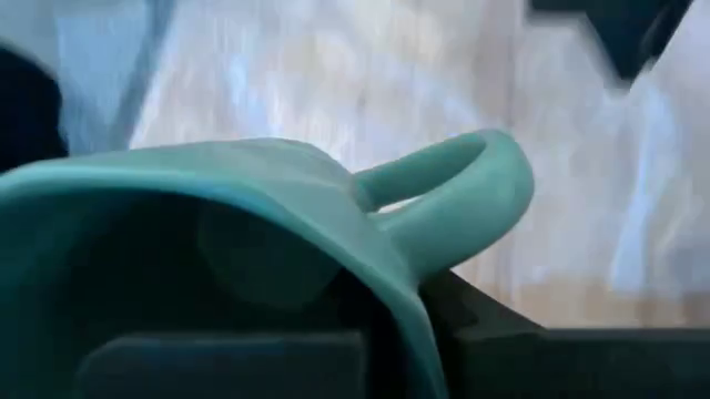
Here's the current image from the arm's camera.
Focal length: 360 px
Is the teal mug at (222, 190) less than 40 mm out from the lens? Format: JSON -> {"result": false}
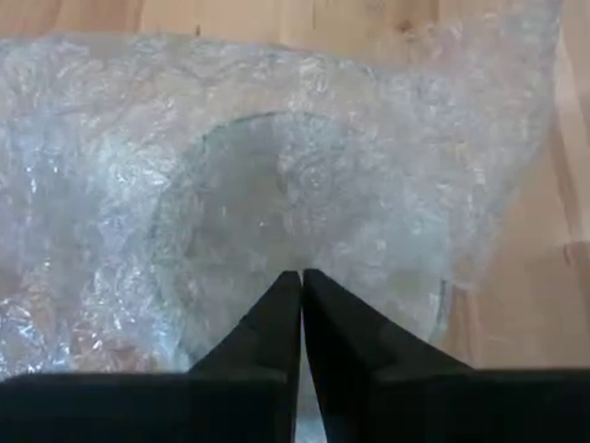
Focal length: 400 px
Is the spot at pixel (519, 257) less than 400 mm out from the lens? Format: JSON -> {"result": true}
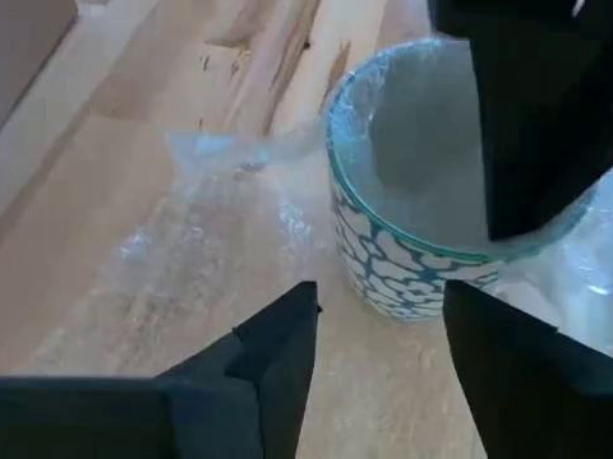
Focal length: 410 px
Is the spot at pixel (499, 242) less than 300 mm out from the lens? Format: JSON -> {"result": true}
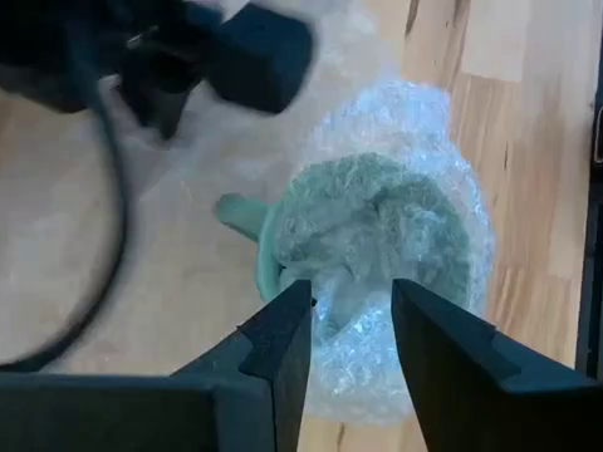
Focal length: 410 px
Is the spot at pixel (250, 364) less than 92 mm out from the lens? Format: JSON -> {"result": true}
